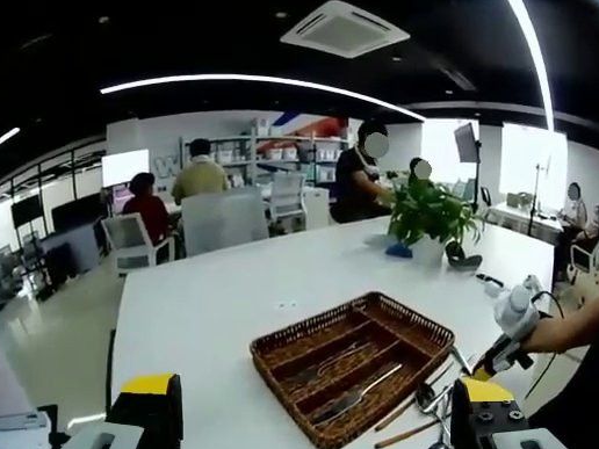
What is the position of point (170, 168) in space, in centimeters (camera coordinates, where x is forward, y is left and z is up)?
(456.9, 271.7, 124.5)

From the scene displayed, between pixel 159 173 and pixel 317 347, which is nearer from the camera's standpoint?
pixel 317 347

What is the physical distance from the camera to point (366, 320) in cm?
49.9

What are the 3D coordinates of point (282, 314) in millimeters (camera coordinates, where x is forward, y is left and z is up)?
(585, 45, -226)

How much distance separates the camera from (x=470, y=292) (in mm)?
612

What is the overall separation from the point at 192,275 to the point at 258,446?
677 mm

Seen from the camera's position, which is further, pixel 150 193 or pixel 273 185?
pixel 273 185

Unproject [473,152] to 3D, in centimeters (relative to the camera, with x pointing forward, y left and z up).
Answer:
(167.7, -146.9, 68.9)

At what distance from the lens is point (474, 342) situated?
40.4cm

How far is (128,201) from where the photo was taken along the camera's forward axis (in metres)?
1.77

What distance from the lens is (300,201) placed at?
9.844 ft

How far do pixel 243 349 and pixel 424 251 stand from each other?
71.8 centimetres

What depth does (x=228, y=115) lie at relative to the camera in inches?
196.37

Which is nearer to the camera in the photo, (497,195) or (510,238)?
(510,238)

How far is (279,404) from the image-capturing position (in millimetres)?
323

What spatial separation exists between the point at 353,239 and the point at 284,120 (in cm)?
518.8

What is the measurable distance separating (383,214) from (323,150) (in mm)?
4383

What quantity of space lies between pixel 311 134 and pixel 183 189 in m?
4.45

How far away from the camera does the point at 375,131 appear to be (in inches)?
63.93

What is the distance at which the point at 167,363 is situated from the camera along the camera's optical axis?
403 mm

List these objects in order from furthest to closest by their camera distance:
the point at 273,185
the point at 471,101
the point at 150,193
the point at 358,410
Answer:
1. the point at 471,101
2. the point at 273,185
3. the point at 150,193
4. the point at 358,410

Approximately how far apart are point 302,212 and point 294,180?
418 mm

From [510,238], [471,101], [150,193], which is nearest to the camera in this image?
[510,238]
